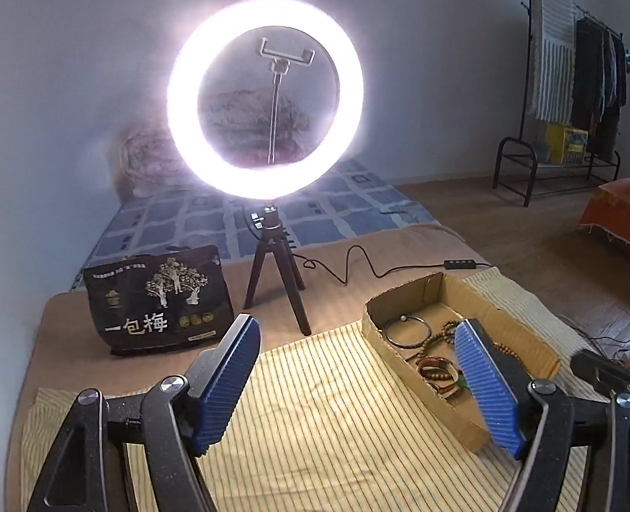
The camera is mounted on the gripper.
Q: distance between the surface at x=198, y=190 and the surface at x=179, y=158?
Answer: 14.2 centimetres
nearer the camera? the surface at x=438, y=384 or the surface at x=179, y=158
Answer: the surface at x=438, y=384
The surface at x=198, y=190 is further than the surface at x=355, y=461 by how much?
Answer: 81.3 centimetres
Which has the larger distance to the camera, the surface at x=497, y=398 or the surface at x=135, y=98?
Answer: the surface at x=135, y=98
I need the actual distance from the surface at x=355, y=461 to the surface at x=135, y=98, not the on-screen one.
Answer: 155.7 centimetres
How far does the camera sit from the surface at x=514, y=37?
Answer: 155.2 centimetres
So how far is the surface at x=438, y=384 from the surface at x=497, y=398?
Answer: 34.6 centimetres
